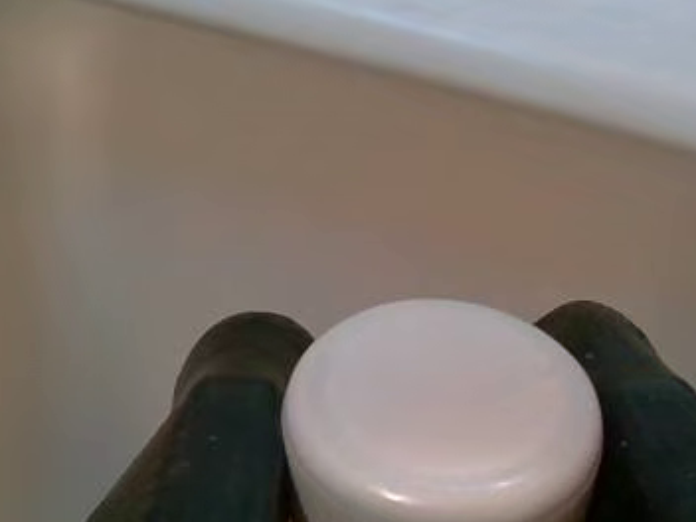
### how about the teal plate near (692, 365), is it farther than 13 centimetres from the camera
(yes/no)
This photo doesn't show any teal plate.

